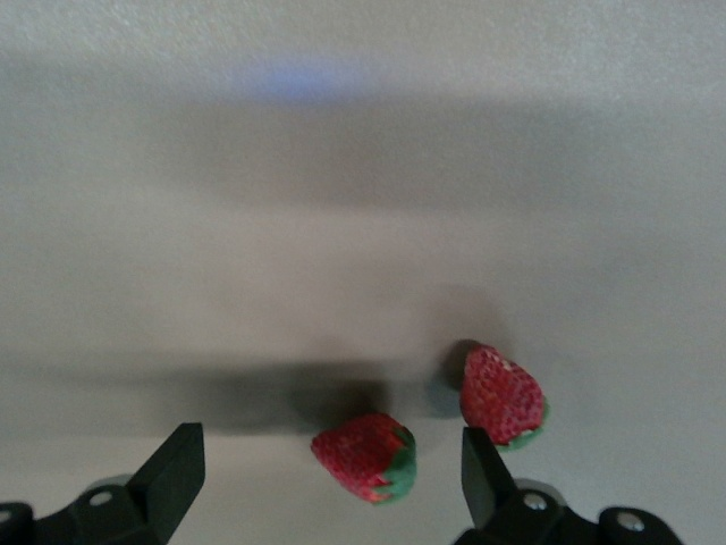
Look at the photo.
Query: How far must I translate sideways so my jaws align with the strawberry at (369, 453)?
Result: Right 0.5 inches.
